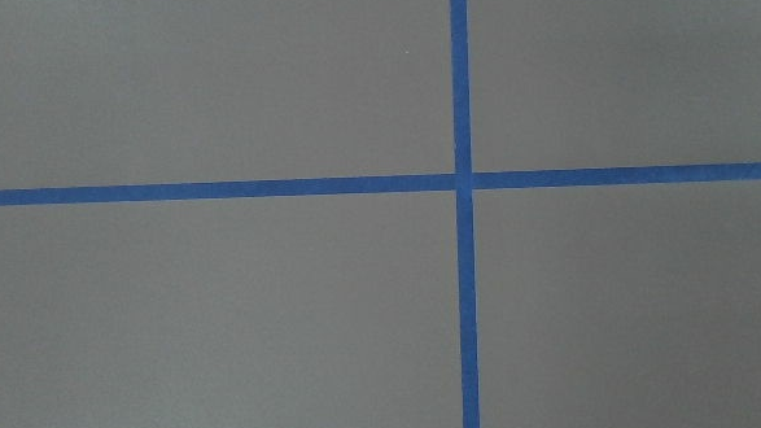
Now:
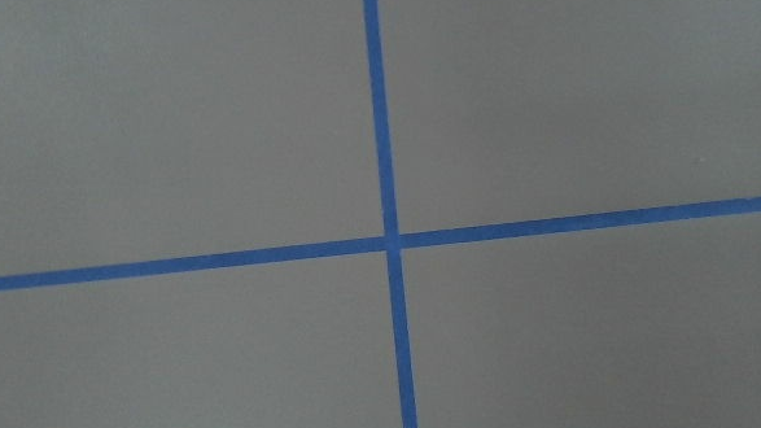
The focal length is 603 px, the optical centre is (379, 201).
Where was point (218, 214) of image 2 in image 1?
[267, 137]
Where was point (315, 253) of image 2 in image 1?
[375, 188]
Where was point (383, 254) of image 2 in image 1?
[452, 194]
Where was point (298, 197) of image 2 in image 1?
[360, 124]
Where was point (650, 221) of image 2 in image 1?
[757, 176]
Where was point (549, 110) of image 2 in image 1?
[655, 43]
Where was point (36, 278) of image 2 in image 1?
[58, 195]
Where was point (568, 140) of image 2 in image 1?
[674, 79]
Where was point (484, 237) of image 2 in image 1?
[568, 183]
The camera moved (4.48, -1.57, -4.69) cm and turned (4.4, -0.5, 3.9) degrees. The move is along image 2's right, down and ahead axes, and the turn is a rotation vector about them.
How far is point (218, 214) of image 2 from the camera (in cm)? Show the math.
In image 1: (267, 137)
Lens distortion: small
With the camera's turn undone = (267, 137) rotated by (-4.4, 0.5, -3.9) degrees = (270, 191)
Parallax in x = 270 - 218 = 52 px
Pixels from centre = 270 - 379 = -109 px
Depth = (focal length × move right - pixels from centre × move ahead) / parallax = (603 × 4.48 - (-109) × (-4.69)) / 52 = (2701.44 - 511.21) / 52 = 2190.23 / 52 = 42.1 cm
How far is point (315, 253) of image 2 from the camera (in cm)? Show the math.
In image 1: (375, 188)
Lens distortion: small
With the camera's turn undone = (375, 188) rotated by (-4.4, 0.5, -3.9) degrees = (381, 234)
Parallax in x = 381 - 315 = 66 px
Pixels from centre = 381 - 379 = 2 px
Depth = (focal length × move right - pixels from centre × move ahead) / parallax = (603 × 4.48 - 2 × (-4.69)) / 66 = (2701.44 - (-9.38)) / 66 = 2710.82 / 66 = 41.1 cm
